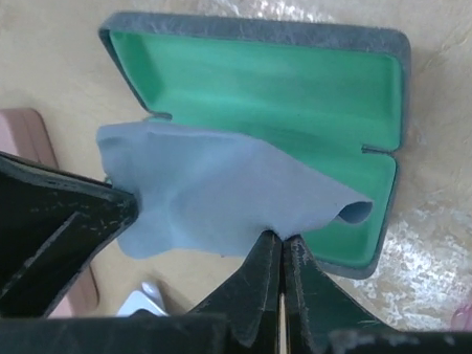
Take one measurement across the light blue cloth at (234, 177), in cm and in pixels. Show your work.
Actual size ≈ 4.9 cm
Edge pixels: (233, 133), (237, 255)
Apparent size = √((237 - 233)² + (255 - 133)²) = 122 px
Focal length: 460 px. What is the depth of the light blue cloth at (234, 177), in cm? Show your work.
Depth = focal length · actual size / apparent size = 460 · 4.9 / 122 = 18.5 cm
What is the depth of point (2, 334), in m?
0.03
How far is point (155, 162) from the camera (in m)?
0.20
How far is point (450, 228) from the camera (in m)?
0.24
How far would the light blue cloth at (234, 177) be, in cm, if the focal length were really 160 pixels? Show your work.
Depth = focal length · actual size / apparent size = 160 · 4.9 / 122 = 6.4 cm
